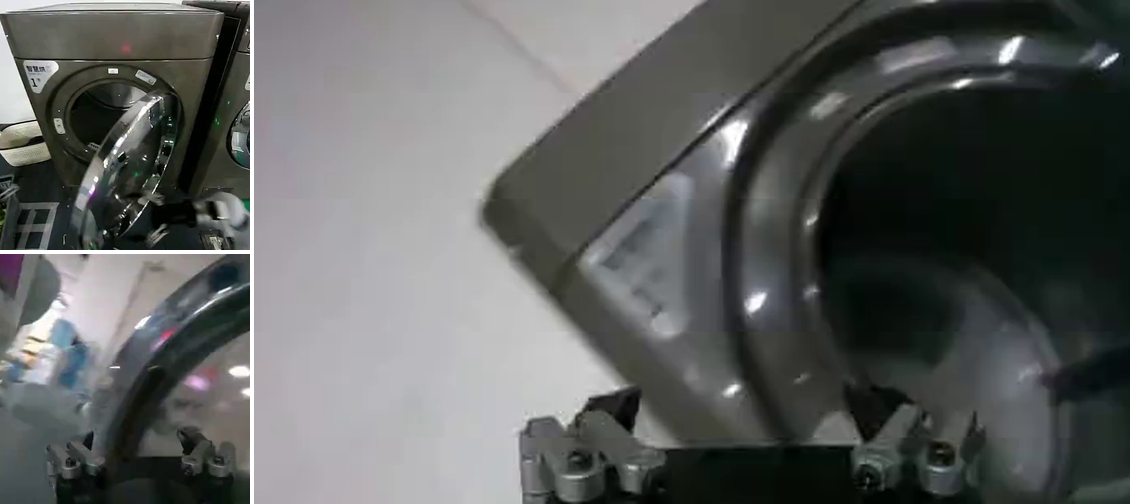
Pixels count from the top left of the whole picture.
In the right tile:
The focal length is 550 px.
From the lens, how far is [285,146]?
1807 mm

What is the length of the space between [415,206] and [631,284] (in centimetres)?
137.9

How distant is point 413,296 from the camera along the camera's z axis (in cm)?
151.5

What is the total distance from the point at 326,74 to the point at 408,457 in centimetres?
136.0

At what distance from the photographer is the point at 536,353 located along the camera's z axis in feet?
4.587

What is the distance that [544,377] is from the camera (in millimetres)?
1367

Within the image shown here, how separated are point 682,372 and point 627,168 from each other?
0.677 ft

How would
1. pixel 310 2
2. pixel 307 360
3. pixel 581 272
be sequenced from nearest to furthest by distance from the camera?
pixel 581 272 < pixel 307 360 < pixel 310 2

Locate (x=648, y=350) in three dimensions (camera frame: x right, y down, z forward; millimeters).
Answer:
(-38, 87, 483)

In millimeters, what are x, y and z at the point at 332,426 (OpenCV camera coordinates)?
(-890, 434, 1382)

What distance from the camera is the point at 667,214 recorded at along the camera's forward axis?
0.520m

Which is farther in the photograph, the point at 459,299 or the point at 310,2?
the point at 310,2

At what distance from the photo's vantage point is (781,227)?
0.503 metres

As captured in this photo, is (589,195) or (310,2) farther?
(310,2)

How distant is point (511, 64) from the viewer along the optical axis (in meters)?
1.849

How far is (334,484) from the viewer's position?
4.322ft

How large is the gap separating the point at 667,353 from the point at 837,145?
0.852ft

